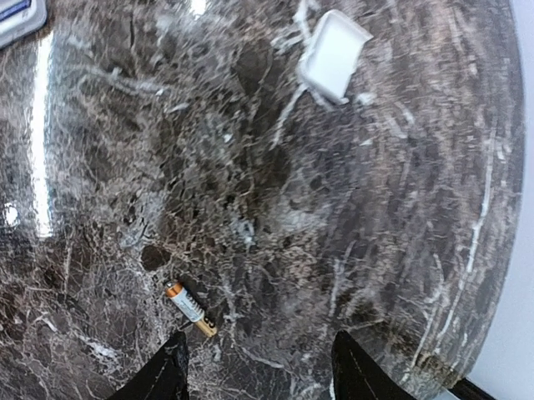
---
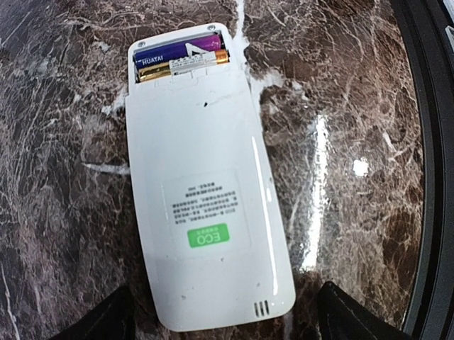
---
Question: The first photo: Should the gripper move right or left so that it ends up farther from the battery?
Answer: Right

